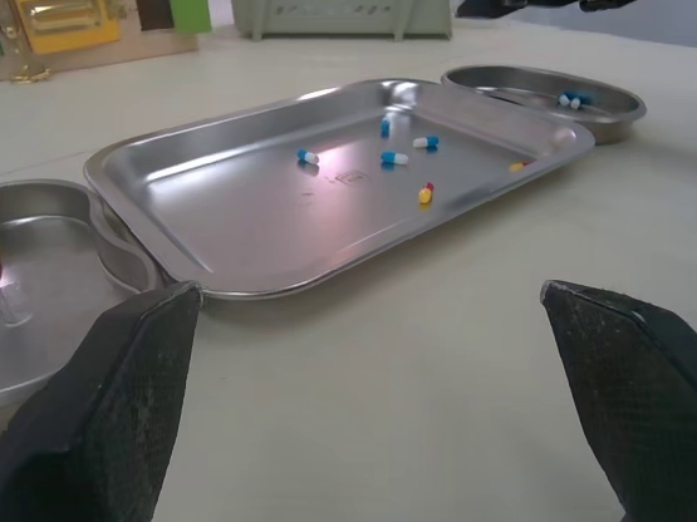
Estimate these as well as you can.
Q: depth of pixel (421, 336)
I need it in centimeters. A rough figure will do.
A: 22 centimeters
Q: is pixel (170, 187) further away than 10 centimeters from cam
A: yes
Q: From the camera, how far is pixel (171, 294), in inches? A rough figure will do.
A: 3 inches
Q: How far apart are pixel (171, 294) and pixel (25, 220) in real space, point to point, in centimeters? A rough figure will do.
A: 25 centimeters
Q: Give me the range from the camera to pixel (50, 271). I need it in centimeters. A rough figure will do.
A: 24 centimeters
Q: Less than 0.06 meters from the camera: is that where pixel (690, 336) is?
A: no
